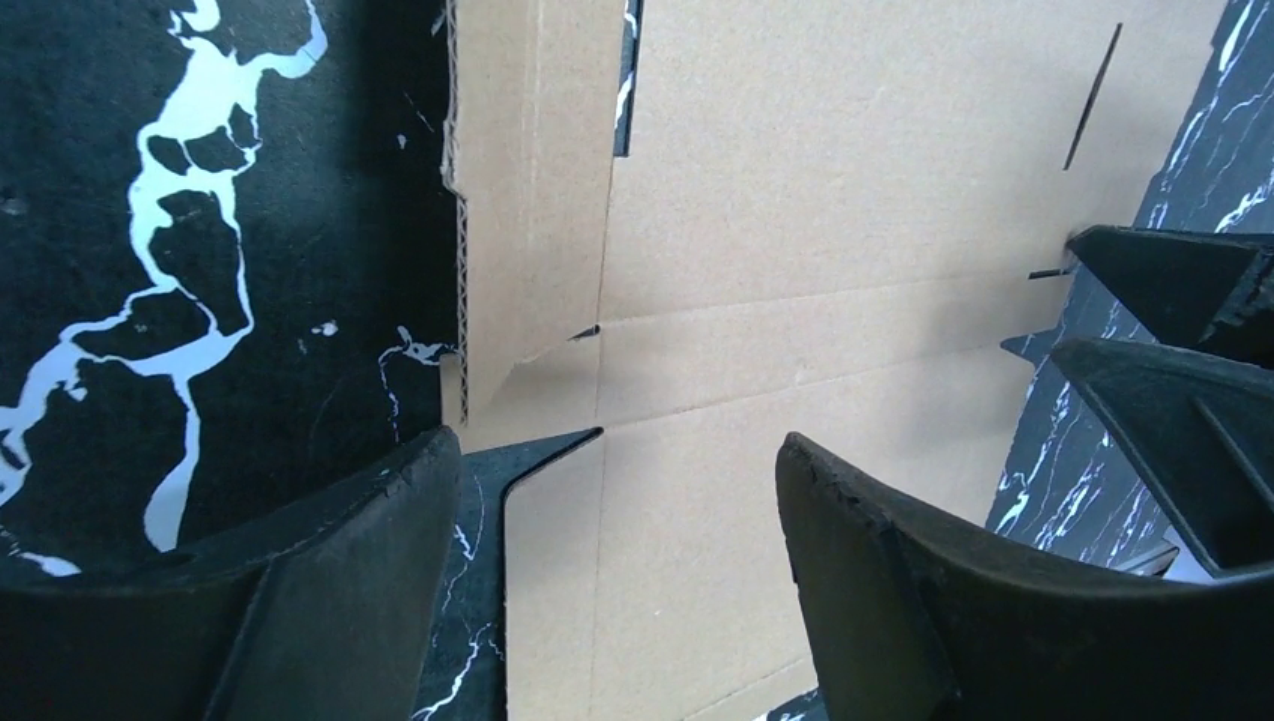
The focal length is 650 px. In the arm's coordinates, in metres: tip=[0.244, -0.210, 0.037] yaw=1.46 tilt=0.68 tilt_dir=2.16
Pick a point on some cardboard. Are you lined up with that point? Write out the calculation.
Cardboard: at (793, 256)
Going straight down, the gripper lands at: (570, 403)
Gap right in the picture ≈ 0.071 m
Gap up in the picture ≈ 0.028 m
Picture right, in the arm's axes = (cos(yaw), sin(yaw)) = (cos(1.46), sin(1.46)) = (0.111, 0.994)
Picture up, in the arm's axes = (-sin(yaw), cos(yaw)) = (-0.994, 0.111)
Move = gap right · picture right + gap up · picture up = 0.071 · (0.111, 0.994) + 0.028 · (-0.994, 0.111) = (-0.020, 0.074) m
Target = tip + move = (0.244, -0.210) + (-0.020, 0.074) = (0.224, -0.136) m
Distance to move = √((-0.020)² + 0.074²) = 0.077 m
Lined up (within 0.02 m)? 0.077 ≥ 0.02, so no
